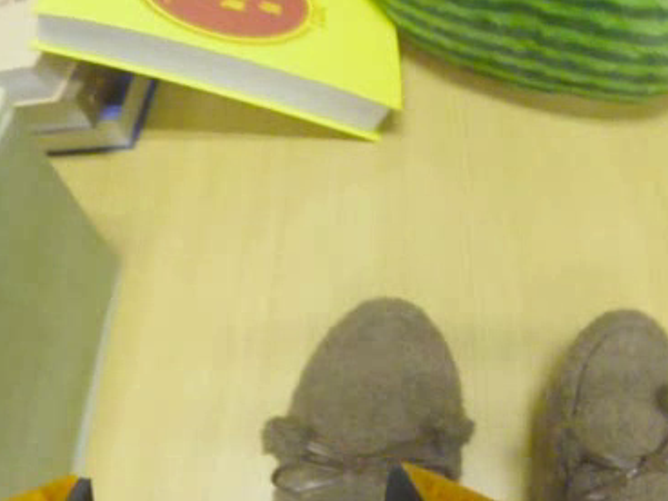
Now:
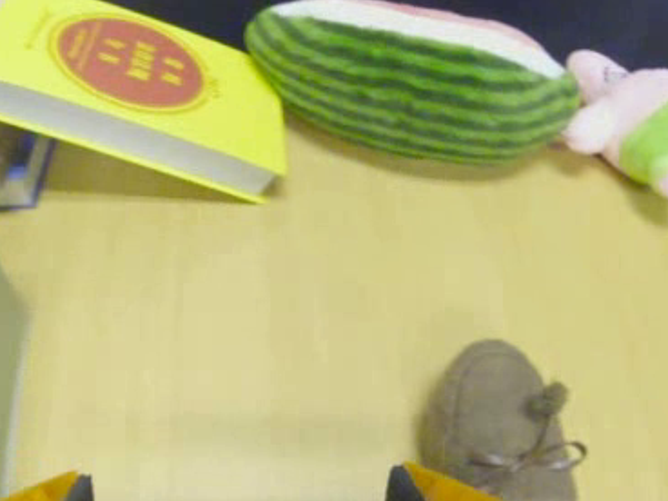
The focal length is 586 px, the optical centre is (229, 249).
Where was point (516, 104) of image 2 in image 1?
[659, 34]
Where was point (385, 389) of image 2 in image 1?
[502, 356]
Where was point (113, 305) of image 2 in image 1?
[211, 253]
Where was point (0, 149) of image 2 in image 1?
[92, 89]
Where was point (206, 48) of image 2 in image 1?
out of view
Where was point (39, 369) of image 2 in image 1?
[127, 322]
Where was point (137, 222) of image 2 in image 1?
[242, 163]
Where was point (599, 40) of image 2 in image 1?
out of view
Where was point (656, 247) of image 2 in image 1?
out of view
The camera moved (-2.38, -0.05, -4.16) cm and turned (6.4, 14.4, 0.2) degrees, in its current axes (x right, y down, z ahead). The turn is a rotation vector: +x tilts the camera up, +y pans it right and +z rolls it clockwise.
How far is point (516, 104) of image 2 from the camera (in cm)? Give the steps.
Same point in image 1: (659, 34)
Lens distortion: too large to triangulate
Depth: about 40.1 cm
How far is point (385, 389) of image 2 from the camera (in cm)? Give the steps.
Same point in image 1: (502, 356)
Lens distortion: too large to triangulate
Depth: about 34.9 cm
